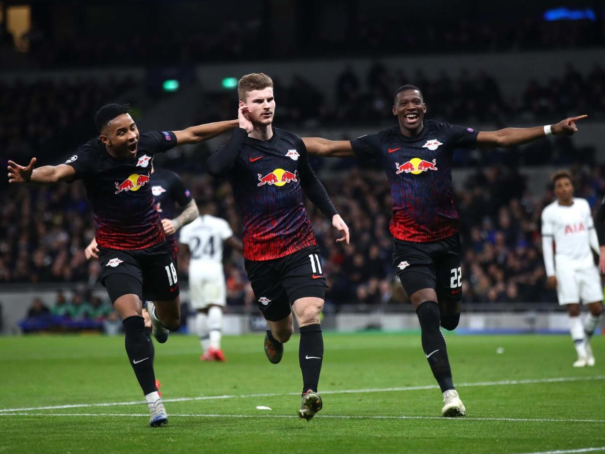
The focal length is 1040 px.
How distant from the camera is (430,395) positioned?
10657mm

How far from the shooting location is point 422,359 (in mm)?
16986

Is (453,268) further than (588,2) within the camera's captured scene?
No

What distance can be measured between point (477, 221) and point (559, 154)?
401 cm

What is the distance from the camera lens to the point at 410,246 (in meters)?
9.09

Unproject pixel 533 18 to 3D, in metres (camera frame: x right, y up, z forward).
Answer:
(8.66, 7.79, 38.89)

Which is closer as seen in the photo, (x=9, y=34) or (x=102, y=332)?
(x=102, y=332)

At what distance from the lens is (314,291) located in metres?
8.23

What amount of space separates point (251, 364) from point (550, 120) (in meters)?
19.6

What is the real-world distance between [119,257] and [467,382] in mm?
5283

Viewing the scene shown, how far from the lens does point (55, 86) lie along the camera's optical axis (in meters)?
41.7

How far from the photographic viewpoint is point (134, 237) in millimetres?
8709

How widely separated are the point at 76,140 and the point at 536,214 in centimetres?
1888

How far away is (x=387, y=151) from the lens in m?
9.27

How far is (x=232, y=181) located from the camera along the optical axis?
8523 millimetres

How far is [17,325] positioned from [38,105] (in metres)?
12.0

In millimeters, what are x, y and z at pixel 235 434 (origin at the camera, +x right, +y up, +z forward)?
(-482, -1496, 7499)

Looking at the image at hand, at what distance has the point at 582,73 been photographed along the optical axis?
35.1 m

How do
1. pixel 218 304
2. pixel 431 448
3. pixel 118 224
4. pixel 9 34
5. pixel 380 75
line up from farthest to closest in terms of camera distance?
pixel 9 34, pixel 380 75, pixel 218 304, pixel 118 224, pixel 431 448

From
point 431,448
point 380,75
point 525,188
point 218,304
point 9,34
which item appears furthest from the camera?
point 9,34

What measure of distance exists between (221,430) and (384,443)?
1.46 metres

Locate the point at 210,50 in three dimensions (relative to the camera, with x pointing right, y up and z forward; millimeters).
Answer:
(-3699, 7068, 41654)
